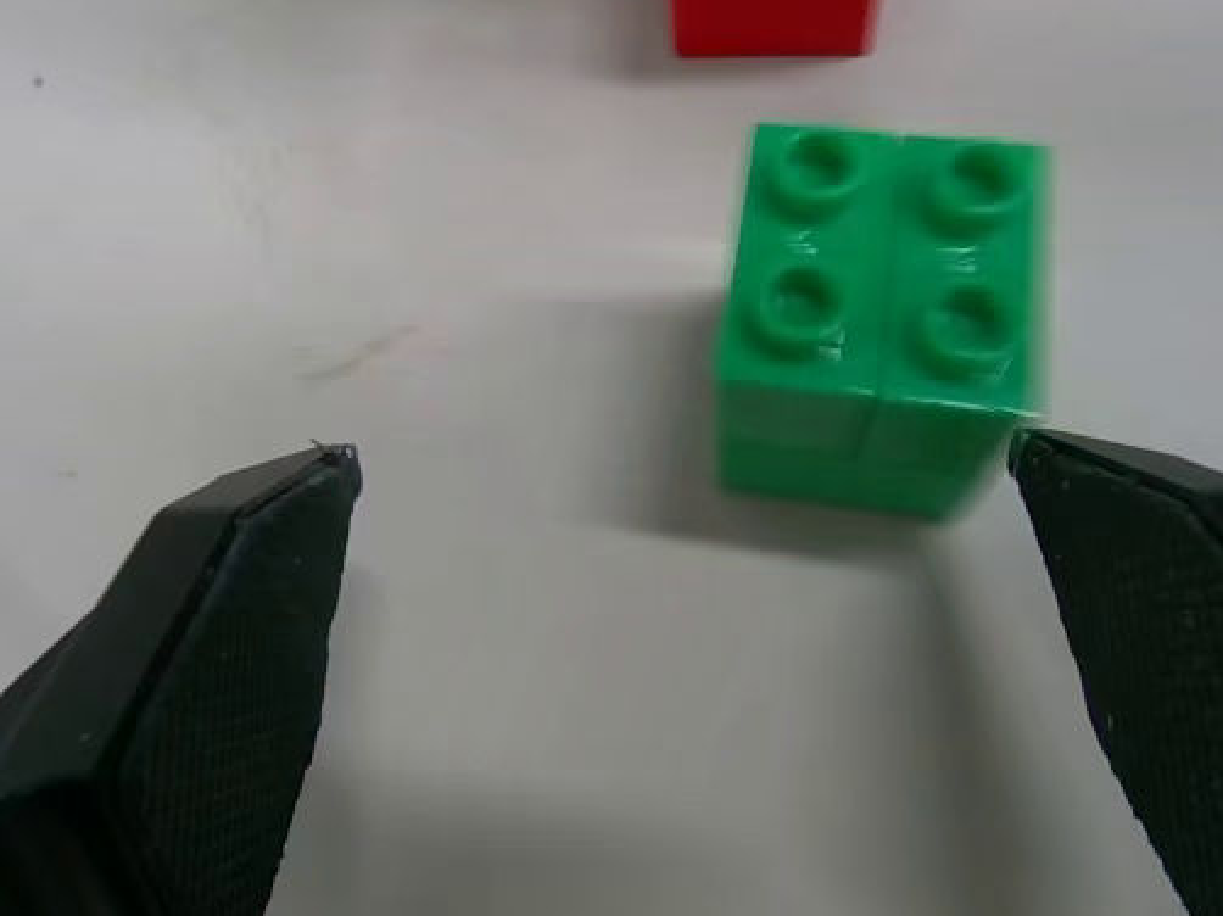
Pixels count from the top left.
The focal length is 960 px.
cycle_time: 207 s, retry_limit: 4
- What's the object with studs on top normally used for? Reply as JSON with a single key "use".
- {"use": "building toy structures by snapping bricks together"}
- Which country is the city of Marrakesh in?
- Marrakesh is in Morocco.
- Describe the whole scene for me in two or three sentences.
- A green toy brick with four hollow round studs on top sits on a pale, slightly marked surface, right of centre. Two dark gripper fingers with textured inner faces come in from the left and right edges. Part of a red block is visible at the top edge.
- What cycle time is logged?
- 207 s
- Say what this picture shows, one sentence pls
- A close view between two black gripper fingers of a green building brick on a whitish surface, with part of a red block behind it.
- To grasp the cube @ (885, 310), what opening width is needed? Round it.
- 0.03 m or so.
